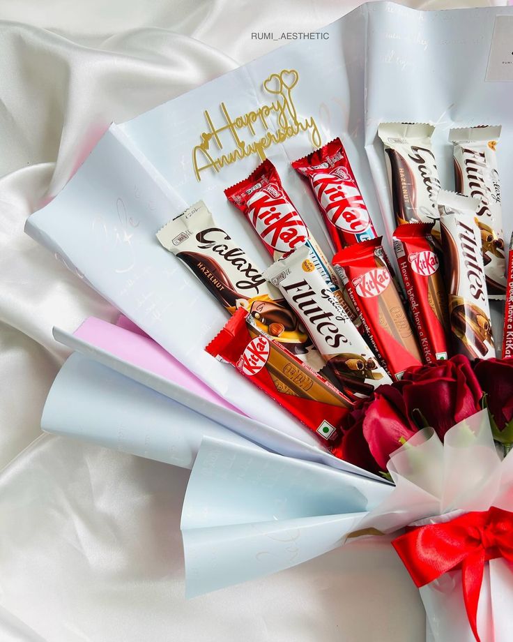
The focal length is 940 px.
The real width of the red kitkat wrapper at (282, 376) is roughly 3.1 centimeters.
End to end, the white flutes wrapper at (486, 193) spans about 13.1 centimeters.
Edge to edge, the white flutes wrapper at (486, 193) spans 3.2 centimeters.
